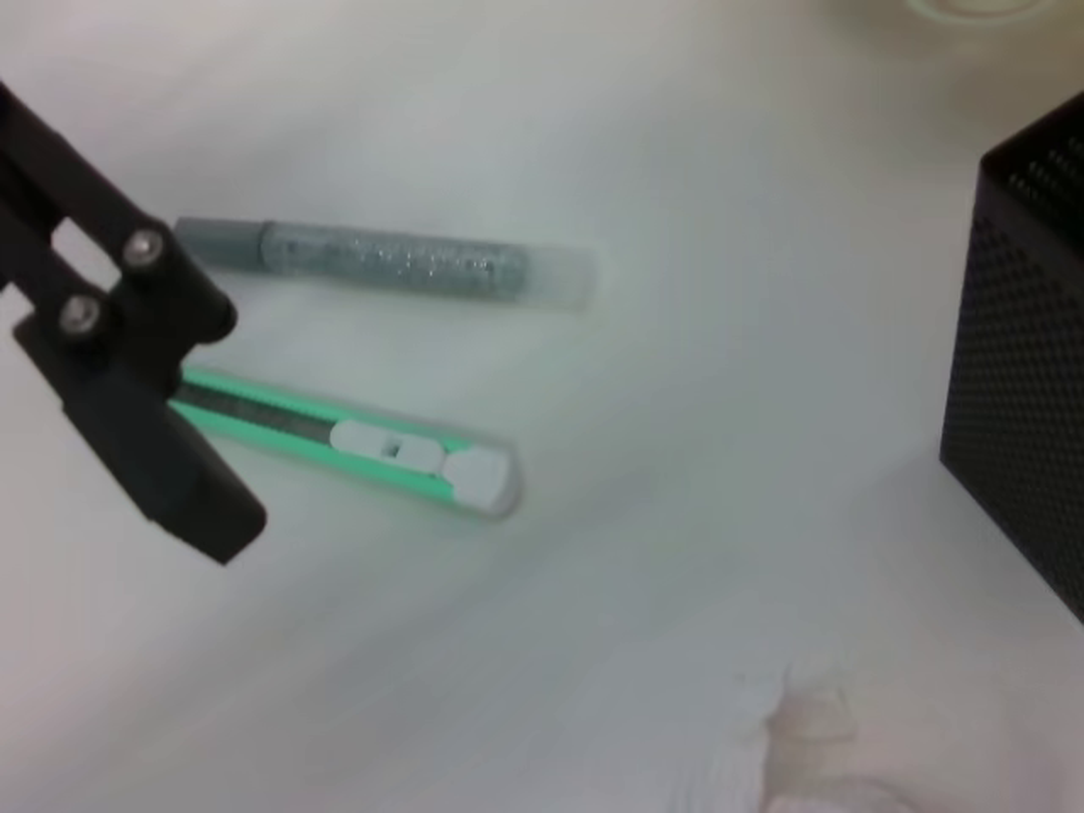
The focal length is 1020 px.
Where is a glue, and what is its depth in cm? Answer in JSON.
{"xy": [388, 259], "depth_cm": 28.9}
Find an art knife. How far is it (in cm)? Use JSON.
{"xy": [363, 444], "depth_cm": 25.6}
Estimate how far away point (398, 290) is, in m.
0.290
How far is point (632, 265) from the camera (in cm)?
27.2
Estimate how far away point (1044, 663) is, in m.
0.206
